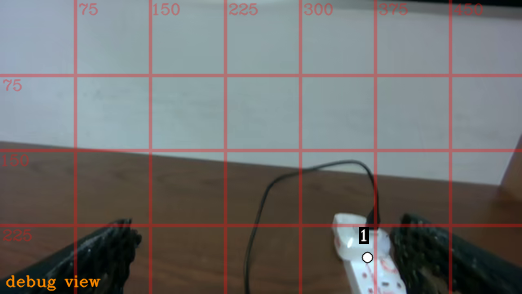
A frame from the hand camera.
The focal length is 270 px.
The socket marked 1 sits 314 millimetres from the gripper's fingertips.
